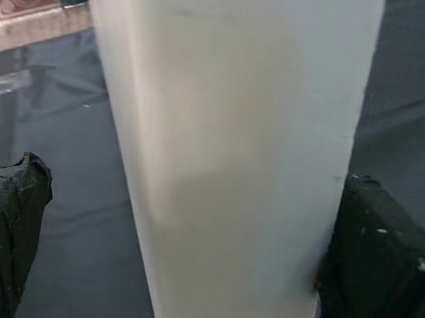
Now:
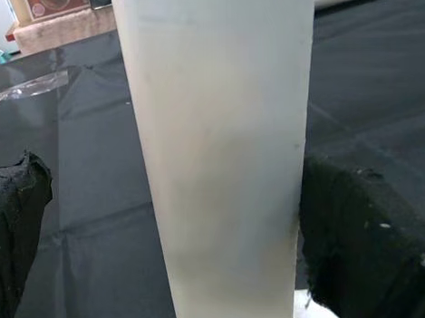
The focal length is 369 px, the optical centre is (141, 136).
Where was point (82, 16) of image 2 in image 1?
[52, 15]
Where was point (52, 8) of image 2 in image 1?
[21, 5]
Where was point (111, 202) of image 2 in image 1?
[60, 207]
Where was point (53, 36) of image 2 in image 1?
[22, 34]
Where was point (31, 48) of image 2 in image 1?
out of view
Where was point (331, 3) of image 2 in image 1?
hidden
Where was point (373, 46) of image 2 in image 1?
hidden
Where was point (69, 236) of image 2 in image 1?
hidden
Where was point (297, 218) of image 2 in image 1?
on the gripper
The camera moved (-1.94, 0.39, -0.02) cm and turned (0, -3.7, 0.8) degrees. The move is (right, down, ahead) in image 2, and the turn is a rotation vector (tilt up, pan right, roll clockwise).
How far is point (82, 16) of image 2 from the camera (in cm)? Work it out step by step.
Match in image 1: (52, 15)
Lens distortion: small
Corrected for the turn = (52, 15) rotated by (0, 3.7, -0.8) degrees = (75, 18)
Shift in x = 75 - 82 = -7 px, too small to triangulate
Depth by eye ≈ 105.4 cm
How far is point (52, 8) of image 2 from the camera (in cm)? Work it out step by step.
Match in image 1: (21, 5)
Lens distortion: small
Corrected for the turn = (21, 5) rotated by (0, 3.7, -0.8) degrees = (45, 9)
Shift in x = 45 - 52 = -7 px, too small to triangulate
Depth by eye ≈ 106.3 cm
